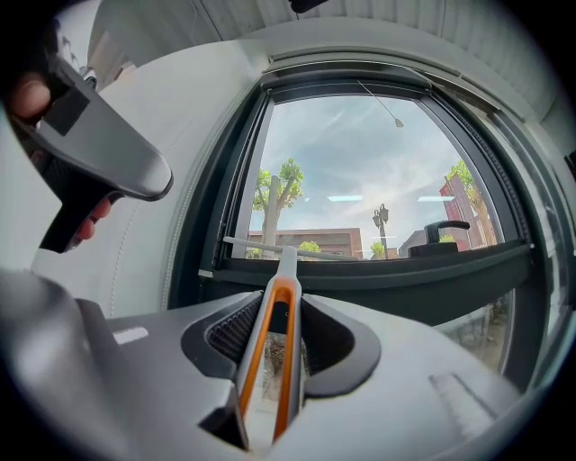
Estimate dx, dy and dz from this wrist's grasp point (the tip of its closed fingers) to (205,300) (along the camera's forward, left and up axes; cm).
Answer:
(9.5, 13.1, -7.5)

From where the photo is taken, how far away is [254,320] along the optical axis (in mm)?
86

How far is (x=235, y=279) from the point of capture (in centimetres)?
18.9

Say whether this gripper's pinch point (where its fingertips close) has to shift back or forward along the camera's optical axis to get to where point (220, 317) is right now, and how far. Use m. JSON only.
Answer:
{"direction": "back", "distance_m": 0.051}

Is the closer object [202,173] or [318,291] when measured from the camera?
[318,291]

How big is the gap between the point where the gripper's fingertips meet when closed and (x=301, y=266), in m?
0.09

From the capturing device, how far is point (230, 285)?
0.20 m

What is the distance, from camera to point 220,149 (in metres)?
0.28

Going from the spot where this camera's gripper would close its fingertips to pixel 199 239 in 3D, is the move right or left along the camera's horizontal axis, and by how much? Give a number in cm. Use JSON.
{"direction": "left", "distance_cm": 14.5}

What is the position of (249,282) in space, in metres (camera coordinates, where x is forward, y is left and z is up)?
(0.181, 0.049, -0.078)

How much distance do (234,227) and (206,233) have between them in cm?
5.4

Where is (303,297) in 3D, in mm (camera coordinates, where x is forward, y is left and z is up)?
(91, -14, -51)

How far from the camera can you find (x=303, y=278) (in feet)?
0.56

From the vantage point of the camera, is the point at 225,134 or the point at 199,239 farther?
the point at 225,134

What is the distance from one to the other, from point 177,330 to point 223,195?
0.822ft

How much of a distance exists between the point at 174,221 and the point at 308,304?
24.9cm

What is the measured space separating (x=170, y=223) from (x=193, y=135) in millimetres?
193

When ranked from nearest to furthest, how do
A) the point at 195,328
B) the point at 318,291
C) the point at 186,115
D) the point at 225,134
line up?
the point at 195,328, the point at 318,291, the point at 186,115, the point at 225,134

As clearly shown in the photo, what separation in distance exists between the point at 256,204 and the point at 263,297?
274 millimetres

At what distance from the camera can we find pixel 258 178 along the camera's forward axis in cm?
36.7

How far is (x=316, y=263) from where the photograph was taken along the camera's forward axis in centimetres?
18.8

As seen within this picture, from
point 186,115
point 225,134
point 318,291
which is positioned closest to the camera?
point 318,291

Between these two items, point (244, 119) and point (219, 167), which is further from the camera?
point (244, 119)

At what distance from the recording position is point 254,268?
0.21 meters

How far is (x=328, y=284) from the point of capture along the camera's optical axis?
158 millimetres

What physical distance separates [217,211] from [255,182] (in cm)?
13.9

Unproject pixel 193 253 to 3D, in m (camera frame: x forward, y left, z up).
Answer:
(0.207, 0.157, -0.046)
